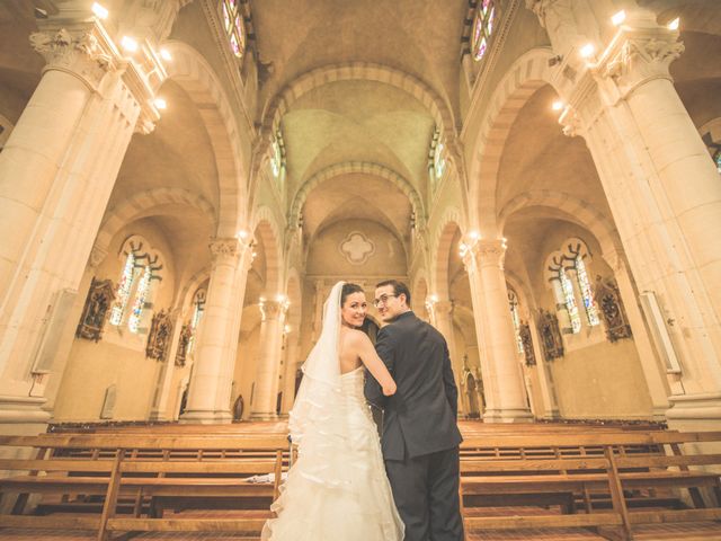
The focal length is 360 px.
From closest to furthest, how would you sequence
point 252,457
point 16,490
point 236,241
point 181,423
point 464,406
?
1. point 16,490
2. point 252,457
3. point 181,423
4. point 236,241
5. point 464,406

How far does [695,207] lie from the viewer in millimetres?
3535

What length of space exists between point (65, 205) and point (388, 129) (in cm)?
1346

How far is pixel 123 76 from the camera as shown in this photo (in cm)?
439

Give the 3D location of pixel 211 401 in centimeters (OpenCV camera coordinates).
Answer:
(-334, 294, 799)

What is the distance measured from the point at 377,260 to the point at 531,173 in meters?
11.7

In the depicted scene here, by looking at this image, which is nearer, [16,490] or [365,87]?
[16,490]

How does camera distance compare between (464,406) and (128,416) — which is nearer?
(128,416)

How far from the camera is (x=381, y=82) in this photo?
44.8 feet

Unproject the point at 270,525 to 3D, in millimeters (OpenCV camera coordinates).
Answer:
(-439, 1252, 1752)

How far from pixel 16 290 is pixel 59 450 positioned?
6.59 ft

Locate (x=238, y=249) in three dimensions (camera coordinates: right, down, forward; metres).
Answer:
(-3.13, -0.53, 9.14)

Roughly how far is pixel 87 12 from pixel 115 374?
482 inches

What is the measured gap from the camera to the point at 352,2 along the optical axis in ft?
35.8

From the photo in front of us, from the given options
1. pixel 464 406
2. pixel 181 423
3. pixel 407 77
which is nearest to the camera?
pixel 181 423

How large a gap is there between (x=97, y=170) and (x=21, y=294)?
5.09 feet

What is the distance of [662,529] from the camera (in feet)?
8.43

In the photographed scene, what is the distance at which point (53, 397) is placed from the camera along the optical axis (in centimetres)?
952

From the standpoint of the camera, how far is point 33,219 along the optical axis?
3.43 m

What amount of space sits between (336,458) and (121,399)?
574 inches

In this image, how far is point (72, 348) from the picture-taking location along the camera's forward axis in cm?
1088

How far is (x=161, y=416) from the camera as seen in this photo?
571 inches

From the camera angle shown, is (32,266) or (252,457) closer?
(32,266)
